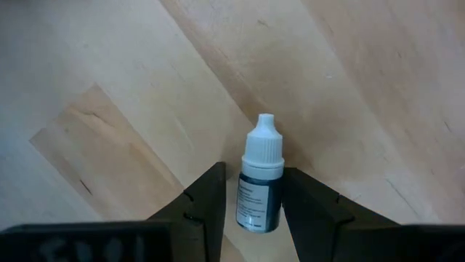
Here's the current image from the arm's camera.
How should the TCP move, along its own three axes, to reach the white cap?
0.0 inches to the right, then 0.6 inches up, then 0.5 inches back.
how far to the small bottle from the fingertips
0.6 inches.
